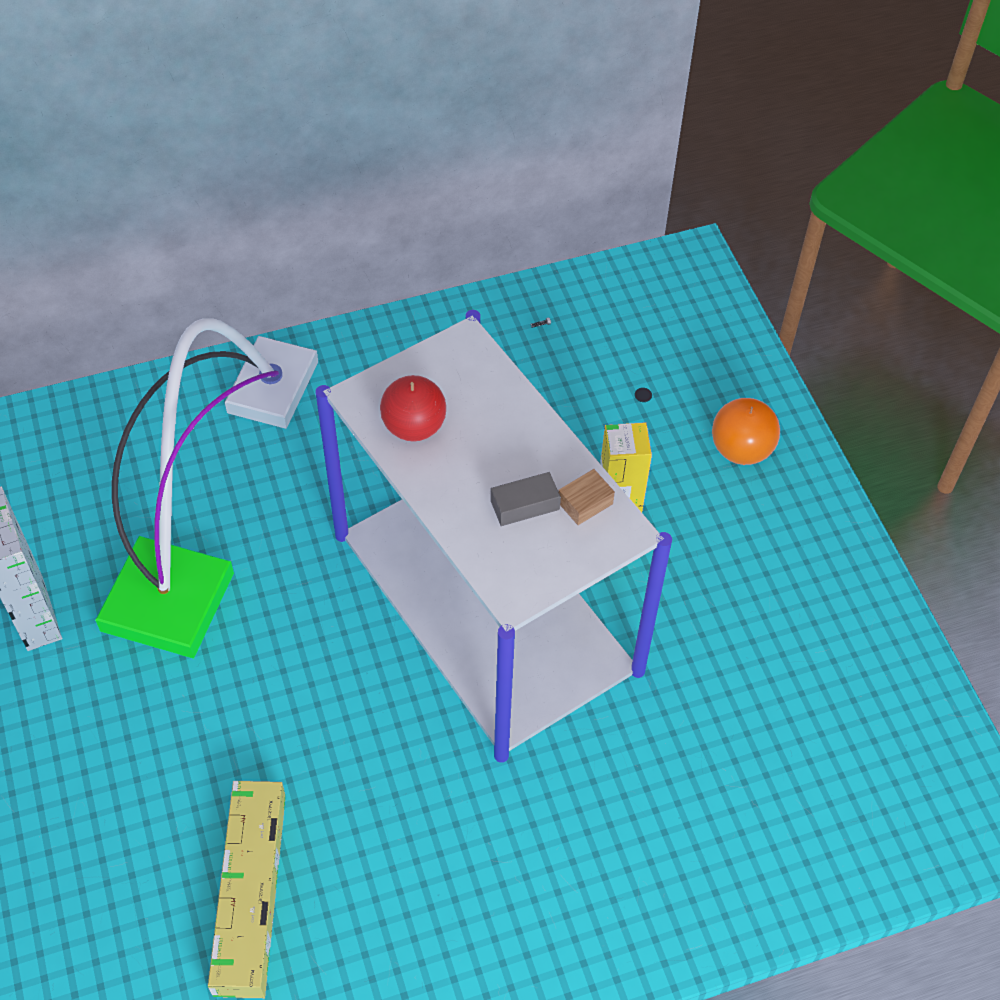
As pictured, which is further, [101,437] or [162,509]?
[101,437]

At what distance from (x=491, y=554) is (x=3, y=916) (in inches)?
23.74

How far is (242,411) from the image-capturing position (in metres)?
1.843

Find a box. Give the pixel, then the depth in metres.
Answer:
[247,890], 1.499 metres

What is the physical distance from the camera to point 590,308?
1.957m

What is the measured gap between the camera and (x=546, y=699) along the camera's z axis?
5.408 ft

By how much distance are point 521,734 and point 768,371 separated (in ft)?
1.904

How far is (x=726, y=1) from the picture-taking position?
3516 millimetres

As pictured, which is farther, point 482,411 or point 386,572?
point 386,572

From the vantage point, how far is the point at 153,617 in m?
1.670

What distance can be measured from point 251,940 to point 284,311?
95.8cm

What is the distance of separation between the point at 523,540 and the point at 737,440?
428 millimetres

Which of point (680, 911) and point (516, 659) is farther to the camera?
point (516, 659)

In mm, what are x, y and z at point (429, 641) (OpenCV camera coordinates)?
(-77, 154, 1684)

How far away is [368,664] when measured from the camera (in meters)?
1.677

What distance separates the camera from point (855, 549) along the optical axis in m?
1.767

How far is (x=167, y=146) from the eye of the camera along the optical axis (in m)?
1.840

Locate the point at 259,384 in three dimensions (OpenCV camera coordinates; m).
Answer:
(-0.287, -0.138, 1.851)
